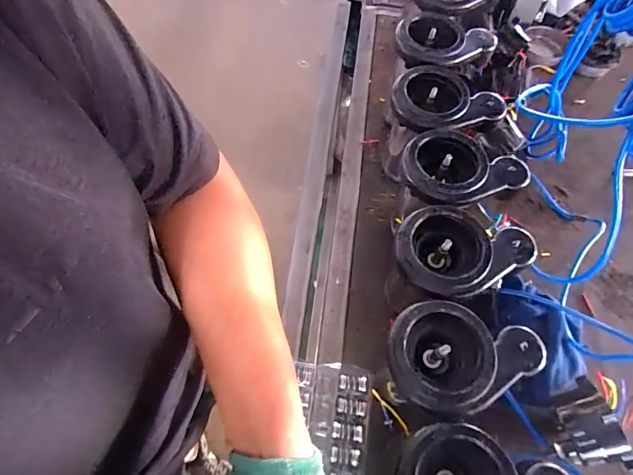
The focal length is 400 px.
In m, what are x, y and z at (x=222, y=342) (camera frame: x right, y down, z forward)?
(-0.080, 0.089, 0.342)

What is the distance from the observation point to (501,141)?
2.329 ft

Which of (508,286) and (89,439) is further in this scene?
(508,286)

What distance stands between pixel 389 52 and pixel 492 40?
0.322 m

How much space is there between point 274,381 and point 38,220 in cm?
20.6

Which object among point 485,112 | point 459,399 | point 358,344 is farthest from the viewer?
point 358,344

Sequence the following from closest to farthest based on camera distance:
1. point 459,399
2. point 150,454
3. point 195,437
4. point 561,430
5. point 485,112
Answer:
point 150,454 → point 459,399 → point 195,437 → point 561,430 → point 485,112

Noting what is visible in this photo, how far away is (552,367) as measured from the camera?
22.80 inches

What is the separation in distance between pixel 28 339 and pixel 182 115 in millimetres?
184

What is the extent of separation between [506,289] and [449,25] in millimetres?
467

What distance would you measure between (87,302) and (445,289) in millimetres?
379

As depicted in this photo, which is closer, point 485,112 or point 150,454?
point 150,454

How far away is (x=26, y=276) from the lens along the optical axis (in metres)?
0.201

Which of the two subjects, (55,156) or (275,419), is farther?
(275,419)

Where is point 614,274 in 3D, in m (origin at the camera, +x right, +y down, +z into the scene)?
(0.508, 0.064, 0.689)

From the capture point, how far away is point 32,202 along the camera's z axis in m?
0.202

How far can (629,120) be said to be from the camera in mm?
410

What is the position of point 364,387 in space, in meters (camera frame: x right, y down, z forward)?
(0.068, 0.212, 0.570)

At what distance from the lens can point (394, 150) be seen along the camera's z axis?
0.783 metres

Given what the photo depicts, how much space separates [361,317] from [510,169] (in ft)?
1.149

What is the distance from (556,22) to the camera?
0.936 meters

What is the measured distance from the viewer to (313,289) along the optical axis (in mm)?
1352

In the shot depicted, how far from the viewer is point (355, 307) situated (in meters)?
0.740
